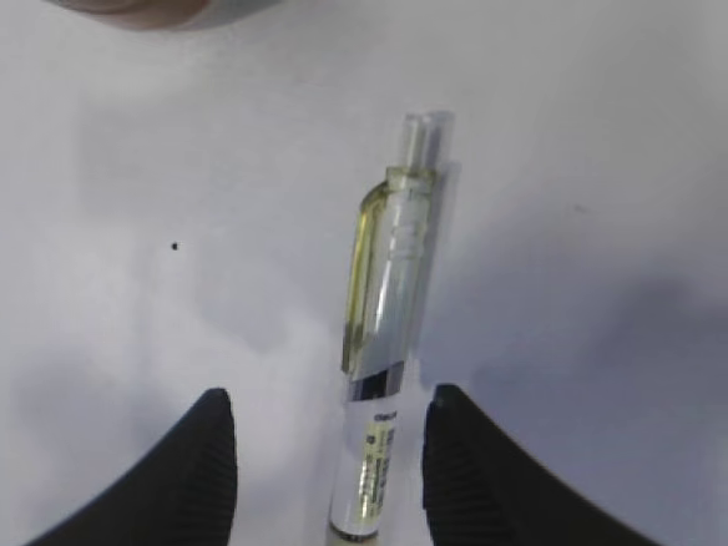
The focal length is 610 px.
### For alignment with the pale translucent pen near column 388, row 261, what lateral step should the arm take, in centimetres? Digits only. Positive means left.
-1.4

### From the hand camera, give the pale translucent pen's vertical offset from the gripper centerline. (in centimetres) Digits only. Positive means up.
+2.1

